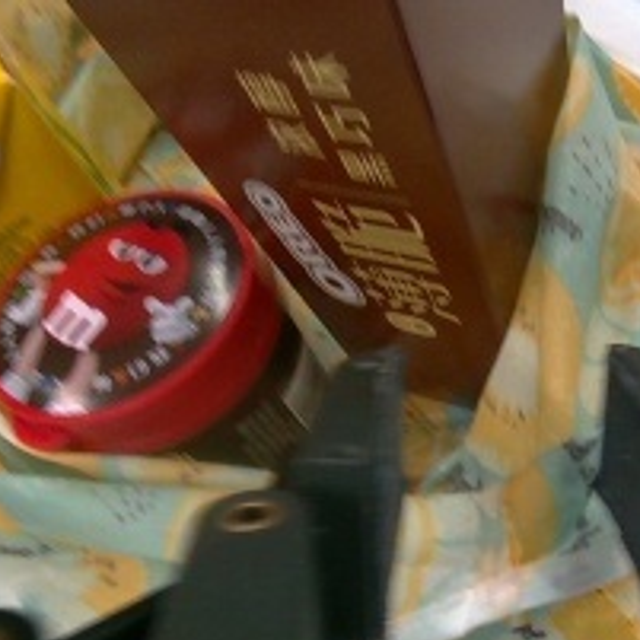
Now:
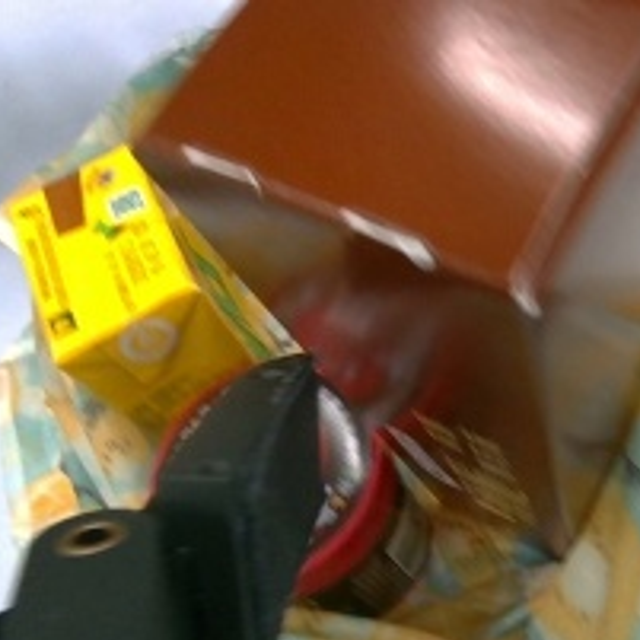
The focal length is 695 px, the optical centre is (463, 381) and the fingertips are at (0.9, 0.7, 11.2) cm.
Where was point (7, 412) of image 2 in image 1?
out of view
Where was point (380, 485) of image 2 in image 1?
[250, 300]
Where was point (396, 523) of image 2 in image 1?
[291, 372]
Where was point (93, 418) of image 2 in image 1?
out of view
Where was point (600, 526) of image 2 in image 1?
[526, 305]
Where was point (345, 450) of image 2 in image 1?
[209, 260]
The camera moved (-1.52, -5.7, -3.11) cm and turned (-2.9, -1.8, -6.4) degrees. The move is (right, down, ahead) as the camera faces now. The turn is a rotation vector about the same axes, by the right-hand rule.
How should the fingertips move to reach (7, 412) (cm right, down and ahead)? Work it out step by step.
Match in image 1: out of view, so can't triangulate
Estimated depth ≈ 28.1 cm
Right of the camera ≈ -18.6 cm
Down from the camera ≈ 1.3 cm
Offset = (right, down, depth) − fingertips = (-18.6, 1.3, 28.1) − (0.9, 0.7, 11.2) = (-19.5, 0.6, 16.9) cm
If I closed now, would that point be between the fingertips? no
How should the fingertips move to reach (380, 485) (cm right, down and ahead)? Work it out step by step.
Match in image 1: (250, 300)
Lens distortion: small
Corrected for the turn = (250, 300) rotated by (2.9, 1.8, 6.4) degrees = (284, 243)
Shift in y = 243 − 485 = -242 px
Pixels from centre = 243 − 381 = -138 px
Depth = (focal length × move down − pixels from centre × move ahead) ÷ shift = (695 × (-5.7) − (-138) × (-3.11)) ÷ (-242) = (-3961.5 − 429.18) ÷ (-242) = -4390.68 ÷ (-242) = 18.1 cm
Right of the camera = (x − centre x) × depth ÷ focal length = (380 − 463) × 18.1 ÷ 695 = -2.2 cm
Down from the camera = (y − centre y) × depth ÷ focal length = (485 − 381) × 18.1 ÷ 695 = 2.7 cm
Offset = (right, down, depth) − fingertips = (-2.2, 2.7, 18.1) − (0.9, 0.7, 11.2) = (-3.1, 2.0, 6.9) cm
If I closed now, would that point be between the fingertips? no
